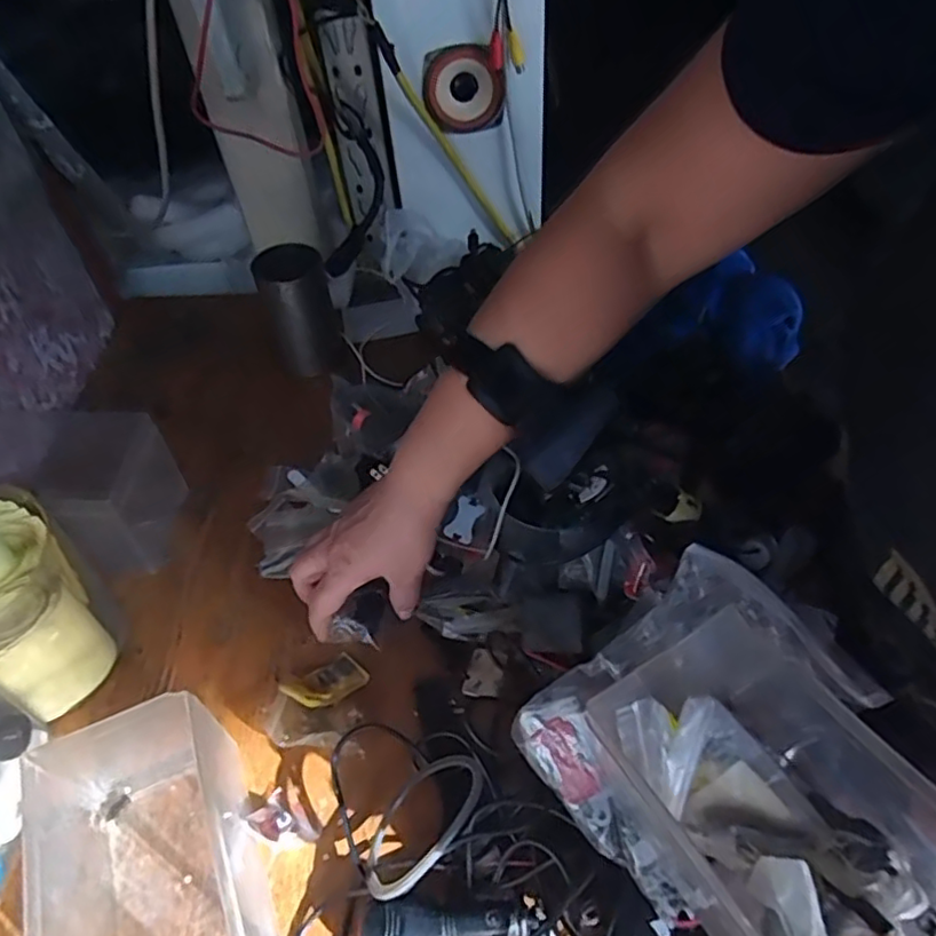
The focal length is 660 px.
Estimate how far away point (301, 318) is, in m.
0.628
